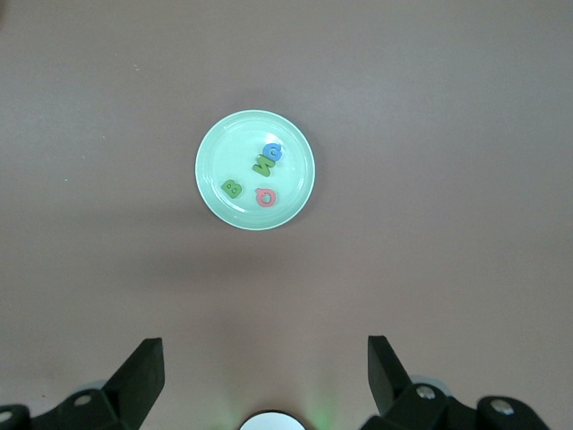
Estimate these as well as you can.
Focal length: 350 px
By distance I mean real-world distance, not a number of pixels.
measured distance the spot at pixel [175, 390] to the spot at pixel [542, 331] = 71.8 centimetres
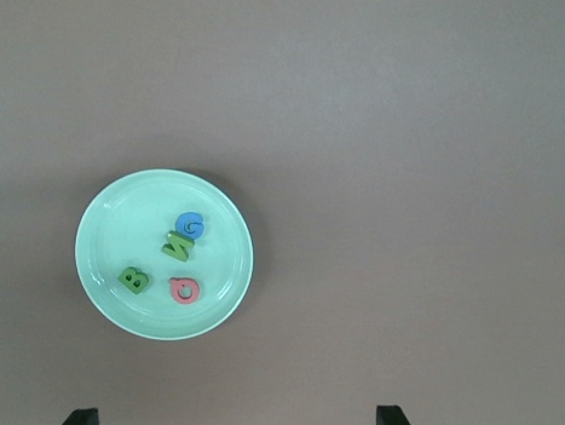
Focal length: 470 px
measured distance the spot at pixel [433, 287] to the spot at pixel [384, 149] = 17.9 centimetres
